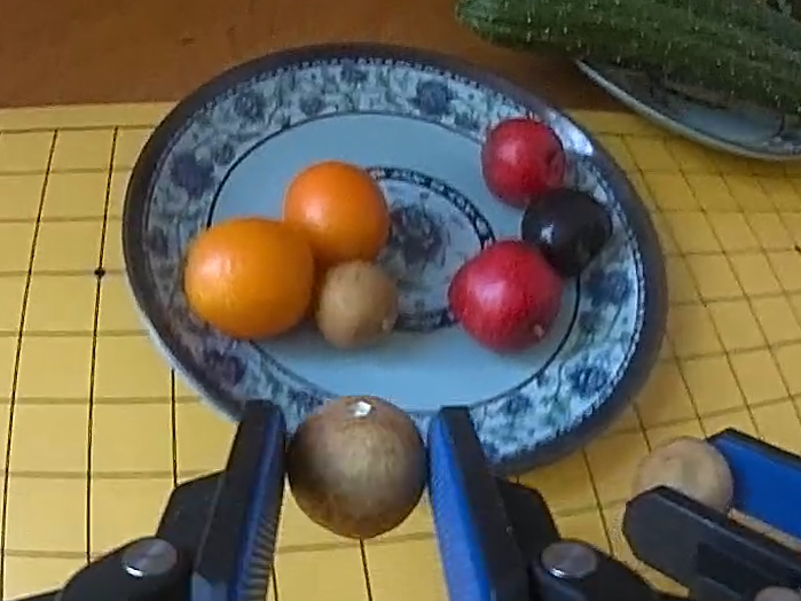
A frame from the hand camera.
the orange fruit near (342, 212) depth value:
198 millimetres
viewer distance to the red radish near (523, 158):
226 millimetres
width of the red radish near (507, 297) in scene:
30 millimetres
